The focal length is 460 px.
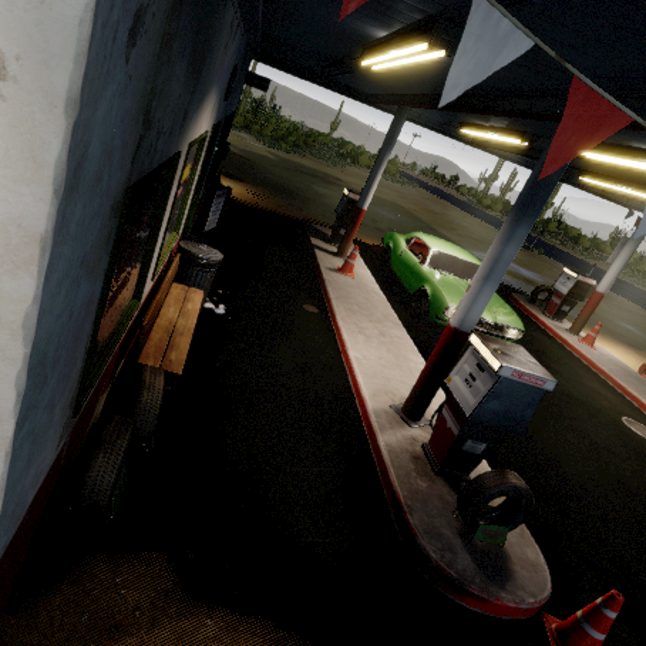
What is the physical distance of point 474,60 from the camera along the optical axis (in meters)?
1.67

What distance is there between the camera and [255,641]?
3.27 metres

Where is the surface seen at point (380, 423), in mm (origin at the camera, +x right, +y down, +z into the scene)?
(669, 1182, 5790)

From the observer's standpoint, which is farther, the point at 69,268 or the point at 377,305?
the point at 377,305

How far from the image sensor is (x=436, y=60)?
542 cm

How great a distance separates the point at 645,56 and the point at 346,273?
25.1 ft

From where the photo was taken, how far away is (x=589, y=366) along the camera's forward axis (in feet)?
40.2

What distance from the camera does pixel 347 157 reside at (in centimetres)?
5331

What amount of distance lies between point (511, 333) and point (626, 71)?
684 centimetres

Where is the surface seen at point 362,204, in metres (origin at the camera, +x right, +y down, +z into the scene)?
(0.92, -2.95, 11.04)

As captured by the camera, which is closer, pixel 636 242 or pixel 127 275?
pixel 127 275

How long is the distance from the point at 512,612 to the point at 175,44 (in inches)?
199

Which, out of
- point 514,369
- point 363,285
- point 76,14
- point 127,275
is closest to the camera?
point 76,14

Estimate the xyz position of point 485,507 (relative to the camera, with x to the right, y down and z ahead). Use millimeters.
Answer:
(1578, 1783, 4909)

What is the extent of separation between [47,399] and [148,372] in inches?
74.8

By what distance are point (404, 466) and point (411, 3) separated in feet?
14.7

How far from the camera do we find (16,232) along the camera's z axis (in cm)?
139

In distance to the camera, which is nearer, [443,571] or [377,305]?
[443,571]

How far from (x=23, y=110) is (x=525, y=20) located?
335 cm

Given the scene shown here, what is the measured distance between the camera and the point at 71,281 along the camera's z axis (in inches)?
72.6

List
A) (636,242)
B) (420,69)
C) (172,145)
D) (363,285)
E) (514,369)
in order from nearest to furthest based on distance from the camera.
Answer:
(172,145)
(514,369)
(420,69)
(363,285)
(636,242)

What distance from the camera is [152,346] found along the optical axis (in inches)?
186

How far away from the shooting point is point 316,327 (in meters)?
7.92
